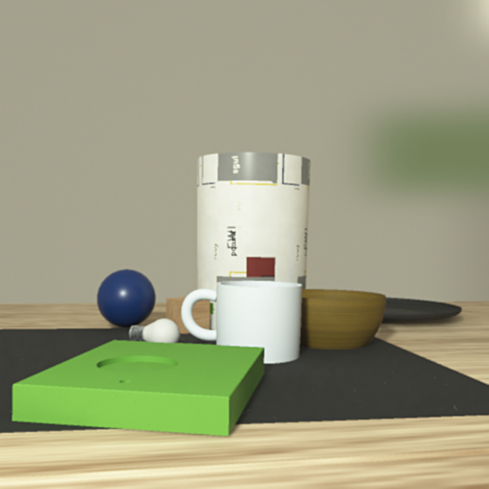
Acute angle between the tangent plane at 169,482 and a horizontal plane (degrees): 90
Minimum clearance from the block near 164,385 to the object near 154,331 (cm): 5.8
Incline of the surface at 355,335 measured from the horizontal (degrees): 63
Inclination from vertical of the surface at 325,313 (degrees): 8
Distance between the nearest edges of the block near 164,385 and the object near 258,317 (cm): 3.5
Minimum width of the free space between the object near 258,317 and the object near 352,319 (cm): 1.0
